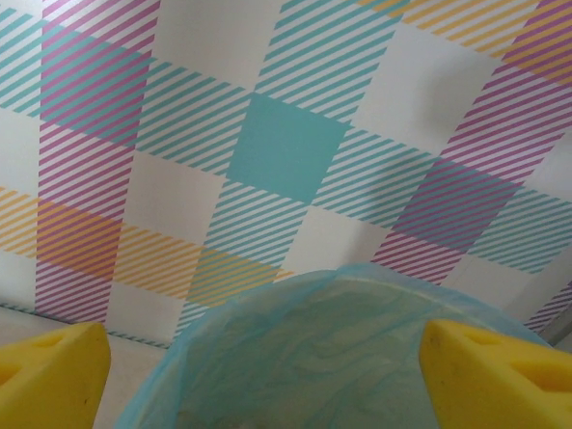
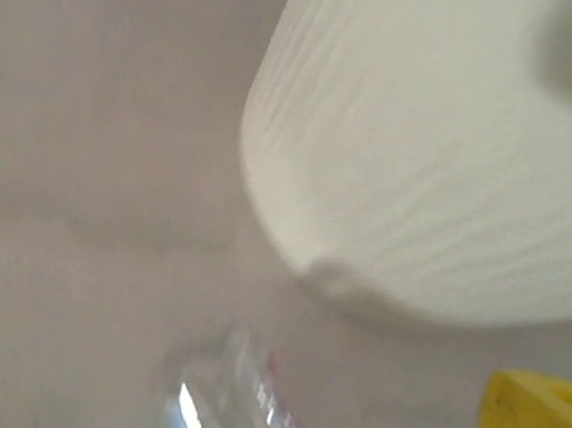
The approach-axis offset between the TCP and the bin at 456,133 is one hundred two millimetres.
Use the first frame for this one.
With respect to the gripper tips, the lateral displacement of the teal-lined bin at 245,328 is eight millimetres left.
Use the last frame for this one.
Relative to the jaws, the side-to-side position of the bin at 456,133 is seventy-five millimetres right.
